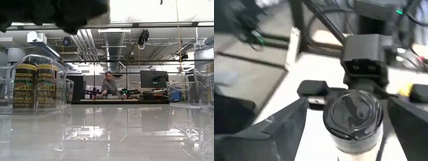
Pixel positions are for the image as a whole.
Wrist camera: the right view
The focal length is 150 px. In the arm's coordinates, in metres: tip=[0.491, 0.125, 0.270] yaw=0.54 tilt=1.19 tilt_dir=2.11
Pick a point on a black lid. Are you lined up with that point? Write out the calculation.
Black lid: at (352, 112)
Where the gripper would land, going straight down: (350, 113)
Offset right in the picture ≈ 0.002 m
Offset up in the picture ≈ 0.001 m
Picture right, in the arm's axes = (cos(yaw), sin(yaw)) = (cos(0.54), sin(0.54)) = (0.858, 0.514)
Picture up, in the arm's axes = (-sin(yaw), cos(yaw)) = (-0.514, 0.858)
Move = offset right × picture right + offset up × picture up = 0.002 × (0.858, 0.514) + 0.001 × (-0.514, 0.858) = (0.001, 0.002) m
New position = tip + move = (0.491, 0.125) + (0.001, 0.002) = (0.492, 0.127) m
Distance to move = √(0.001² + 0.002²) = 0.002 m
Lined up (within 0.02 m)? 0.002 < 0.02, so yes
